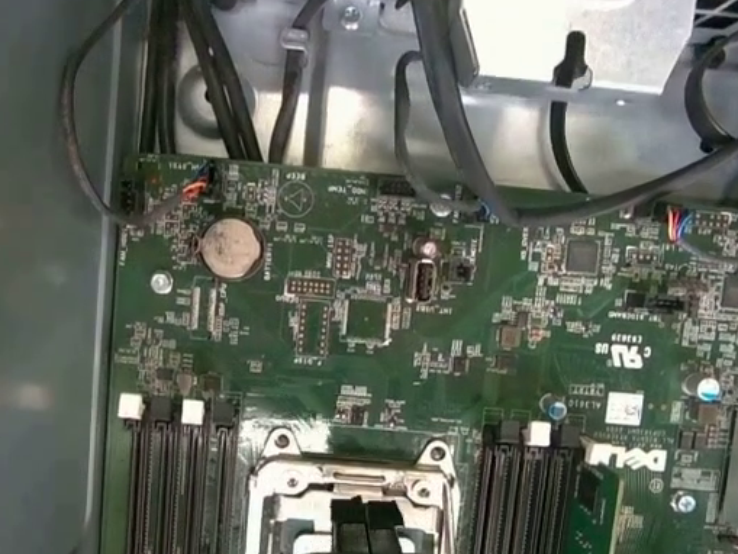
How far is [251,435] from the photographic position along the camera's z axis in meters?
0.20

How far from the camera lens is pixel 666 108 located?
22.6 cm

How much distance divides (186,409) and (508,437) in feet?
0.35

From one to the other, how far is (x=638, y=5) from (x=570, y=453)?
0.14 meters

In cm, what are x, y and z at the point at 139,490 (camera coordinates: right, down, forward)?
(-8.2, 7.7, 19.6)

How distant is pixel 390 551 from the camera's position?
121 mm

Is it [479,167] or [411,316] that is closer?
[479,167]

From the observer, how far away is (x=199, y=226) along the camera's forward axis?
0.20 metres

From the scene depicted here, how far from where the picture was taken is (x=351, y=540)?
0.13 meters

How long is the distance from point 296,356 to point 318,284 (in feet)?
0.09

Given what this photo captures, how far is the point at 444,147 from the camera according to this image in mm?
219

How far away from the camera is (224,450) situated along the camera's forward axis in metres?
0.20

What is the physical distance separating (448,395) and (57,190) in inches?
5.66

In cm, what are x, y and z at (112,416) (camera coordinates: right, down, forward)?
(-9.2, 5.0, 19.7)

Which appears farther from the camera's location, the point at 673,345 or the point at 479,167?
the point at 673,345

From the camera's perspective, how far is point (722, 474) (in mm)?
218

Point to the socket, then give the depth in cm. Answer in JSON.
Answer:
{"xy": [292, 488], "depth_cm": 19.8}
